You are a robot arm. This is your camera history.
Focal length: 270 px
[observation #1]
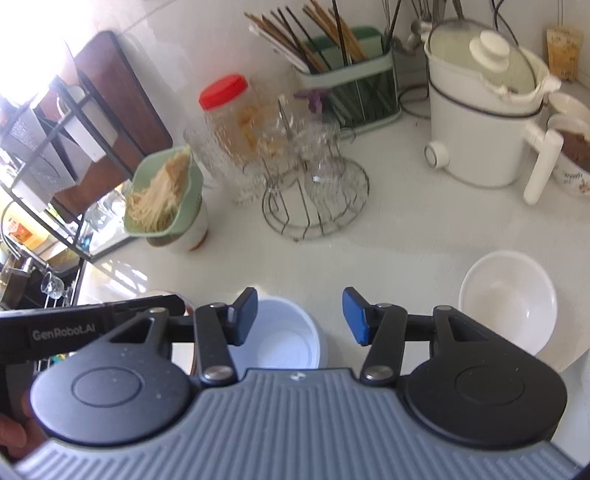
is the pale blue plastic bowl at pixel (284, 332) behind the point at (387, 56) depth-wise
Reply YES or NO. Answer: NO.
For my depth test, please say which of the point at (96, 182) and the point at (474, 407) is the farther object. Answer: point at (96, 182)
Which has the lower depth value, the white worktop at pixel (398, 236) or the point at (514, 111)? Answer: point at (514, 111)
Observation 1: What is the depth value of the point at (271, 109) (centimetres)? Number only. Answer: 38.2
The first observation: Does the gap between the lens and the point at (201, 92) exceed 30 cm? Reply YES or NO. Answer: YES.
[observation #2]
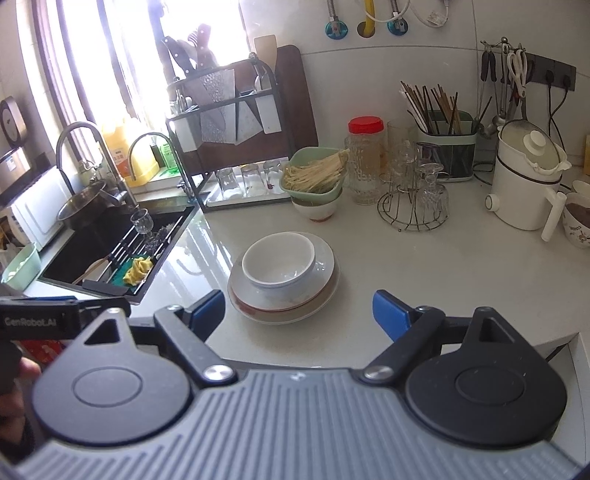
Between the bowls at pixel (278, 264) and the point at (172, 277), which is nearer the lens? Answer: bowls at pixel (278, 264)
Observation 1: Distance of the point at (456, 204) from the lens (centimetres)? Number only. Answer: 33.4
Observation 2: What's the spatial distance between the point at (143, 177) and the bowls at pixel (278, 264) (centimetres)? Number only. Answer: 77.7
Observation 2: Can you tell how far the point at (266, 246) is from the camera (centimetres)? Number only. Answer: 48.0
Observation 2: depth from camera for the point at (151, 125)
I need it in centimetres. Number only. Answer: 95.4
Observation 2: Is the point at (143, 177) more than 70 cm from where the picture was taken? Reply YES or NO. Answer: YES.
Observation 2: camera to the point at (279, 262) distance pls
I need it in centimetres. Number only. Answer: 48.7
